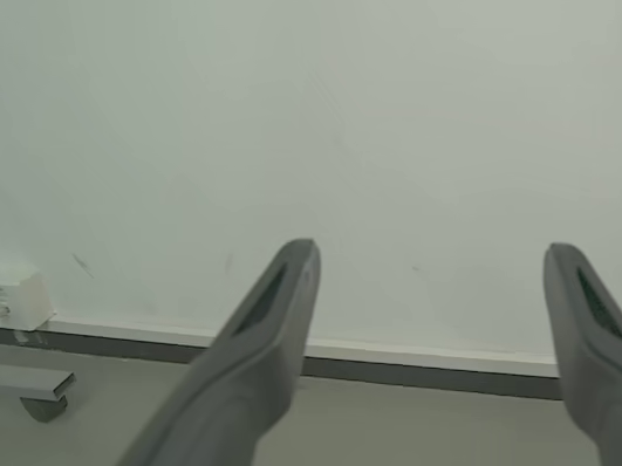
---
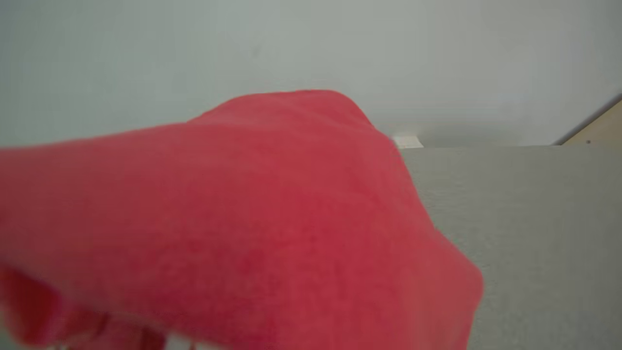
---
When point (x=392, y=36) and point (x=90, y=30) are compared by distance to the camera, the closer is point (x=90, y=30).
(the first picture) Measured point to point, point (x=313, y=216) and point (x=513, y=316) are 277mm apart.
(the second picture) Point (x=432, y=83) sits 496mm from the camera.
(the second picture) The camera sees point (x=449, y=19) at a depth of 383mm.
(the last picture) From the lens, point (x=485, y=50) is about 451mm away.
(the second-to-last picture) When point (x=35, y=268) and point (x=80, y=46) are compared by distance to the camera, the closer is point (x=80, y=46).
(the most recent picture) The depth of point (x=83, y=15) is 263mm.
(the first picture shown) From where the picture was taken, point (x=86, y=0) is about 708mm away.
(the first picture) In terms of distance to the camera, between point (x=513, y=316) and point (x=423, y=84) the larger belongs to point (x=513, y=316).
